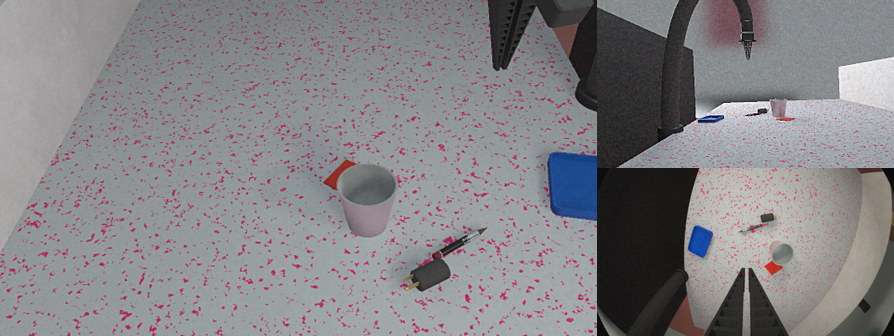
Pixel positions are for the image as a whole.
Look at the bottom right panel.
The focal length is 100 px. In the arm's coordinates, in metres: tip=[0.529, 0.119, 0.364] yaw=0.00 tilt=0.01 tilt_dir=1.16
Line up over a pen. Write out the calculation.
Pen: at (751, 228)
Where the gripper would land: (746, 231)
Offset right in the image ≈ 0.018 m
Offset up in the image ≈ 0.012 m
Image right, in the arm's axes = (cos(yaw), sin(yaw)) = (cos(0.00), sin(0.00)) = (1.000, 0.000)
Image up, in the arm's axes = (-sin(yaw), cos(yaw)) = (0.000, 1.000)
Move = offset right * image right + offset up * image up = 0.018 * (1.000, 0.000) + 0.012 * (0.000, 1.000) = (0.018, 0.012) m
New position = tip + move = (0.529, 0.119) + (0.018, 0.012) = (0.547, 0.131) m
Distance to move = sqrt(0.018^2 + 0.012^2) = 0.022 m
Lined up before the move (within 0.02 m)? 0.022 >= 0.02, so no
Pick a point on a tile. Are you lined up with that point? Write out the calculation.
Tile: at (773, 267)
Where the gripper would land: (746, 231)
Offset right in the image ≈ 0.118 m
Offset up in the image ≈ -0.157 m
Image right, in the arm's axes = (cos(yaw), sin(yaw)) = (cos(0.00), sin(0.00)) = (1.000, 0.000)
Image up, in the arm's axes = (-sin(yaw), cos(yaw)) = (0.000, 1.000)
Move = offset right * image right + offset up * image up = 0.118 * (1.000, 0.000) + (-0.157) * (0.000, 1.000) = (0.118, -0.157) m
New position = tip + move = (0.529, 0.119) + (0.118, -0.157) = (0.647, -0.038) m
Distance to move = sqrt(0.118^2 + (-0.157)^2) = 0.196 m
Lined up (within 0.02 m)? 0.196 >= 0.02, so no
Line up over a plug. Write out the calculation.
Plug: at (768, 217)
Where the gripper would land: (746, 231)
Offset right in the image ≈ 0.075 m
Offset up in the image ≈ 0.054 m
Image right, in the arm's axes = (cos(yaw), sin(yaw)) = (cos(0.00), sin(0.00)) = (1.000, 0.000)
Image up, in the arm's axes = (-sin(yaw), cos(yaw)) = (0.000, 1.000)
Move = offset right * image right + offset up * image up = 0.075 * (1.000, 0.000) + 0.054 * (0.000, 1.000) = (0.075, 0.054) m
New position = tip + move = (0.529, 0.119) + (0.075, 0.054) = (0.604, 0.173) m
Distance to move = sqrt(0.075^2 + 0.054^2) = 0.092 m
Lined up before the move (within 0.02 m)? 0.092 >= 0.02, so no
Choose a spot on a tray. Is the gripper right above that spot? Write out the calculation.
Tray: at (700, 241)
Where the gripper would land: (746, 231)
Offset right in the image ≈ -0.189 m
Offset up in the image ≈ -0.035 m
Image right, in the arm's axes = (cos(yaw), sin(yaw)) = (cos(0.00), sin(0.00)) = (1.000, 0.000)
Image up, in the arm's axes = (-sin(yaw), cos(yaw)) = (0.000, 1.000)
Move = offset right * image right + offset up * image up = -0.189 * (1.000, 0.000) + (-0.035) * (0.000, 1.000) = (-0.189, -0.035) m
New position = tip + move = (0.529, 0.119) + (-0.189, -0.035) = (0.340, 0.084) m
Distance to move = sqrt((-0.189)^2 + (-0.035)^2) = 0.192 m
Lined up (within 0.02 m)? 0.192 >= 0.02, so no
